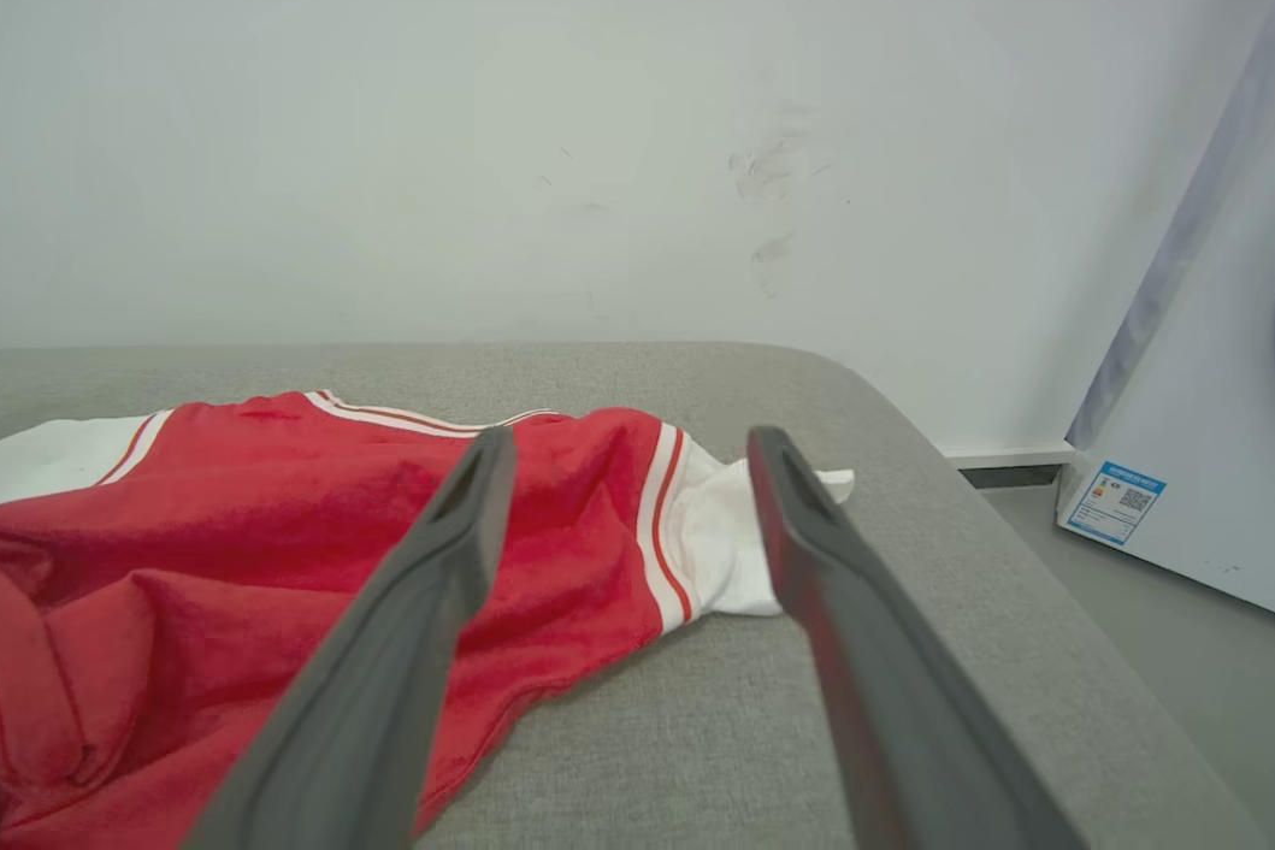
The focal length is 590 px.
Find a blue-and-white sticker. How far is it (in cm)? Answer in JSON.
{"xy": [1123, 493], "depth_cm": 74.2}
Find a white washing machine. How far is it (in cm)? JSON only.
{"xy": [1231, 478], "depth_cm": 66.5}
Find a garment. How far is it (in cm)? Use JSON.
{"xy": [106, 598], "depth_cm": 17.5}
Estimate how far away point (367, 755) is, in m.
0.061
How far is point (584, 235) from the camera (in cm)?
63.6
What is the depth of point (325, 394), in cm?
35.9
